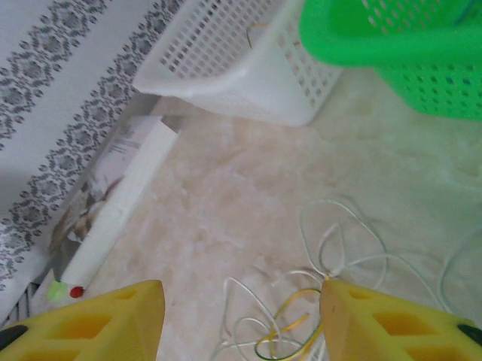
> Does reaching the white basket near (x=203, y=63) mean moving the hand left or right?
left
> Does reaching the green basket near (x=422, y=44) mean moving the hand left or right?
right
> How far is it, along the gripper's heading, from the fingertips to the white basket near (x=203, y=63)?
368 millimetres
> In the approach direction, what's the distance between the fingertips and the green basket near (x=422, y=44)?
53 millimetres
